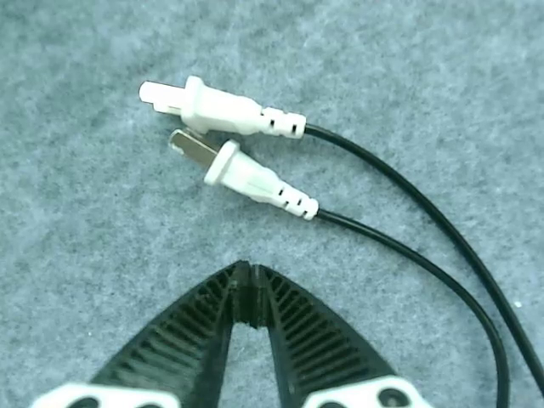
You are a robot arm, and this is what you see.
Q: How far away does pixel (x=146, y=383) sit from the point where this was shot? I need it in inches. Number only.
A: 3.1
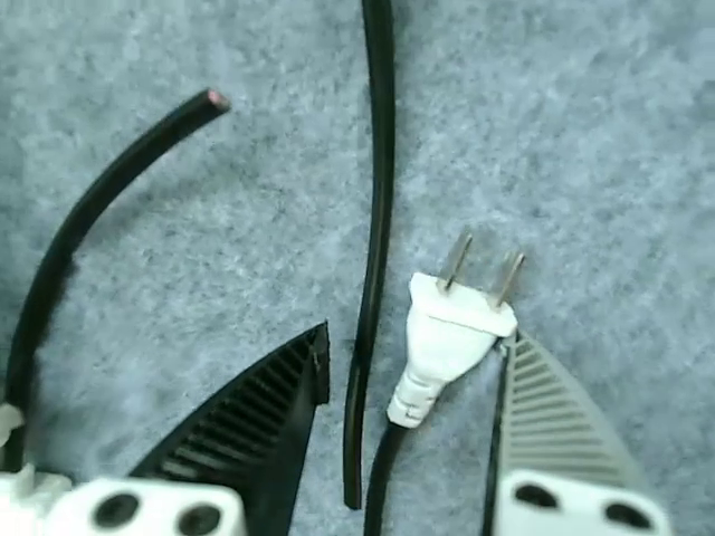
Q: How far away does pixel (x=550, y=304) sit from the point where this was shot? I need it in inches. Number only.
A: 4.7
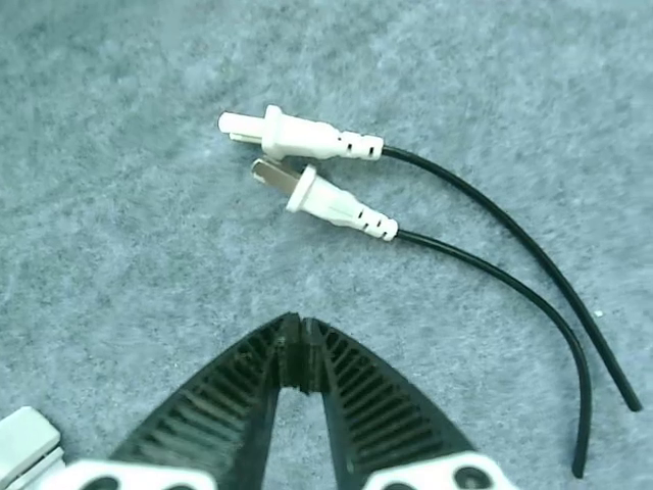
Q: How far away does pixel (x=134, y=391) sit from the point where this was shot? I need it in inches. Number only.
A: 7.2
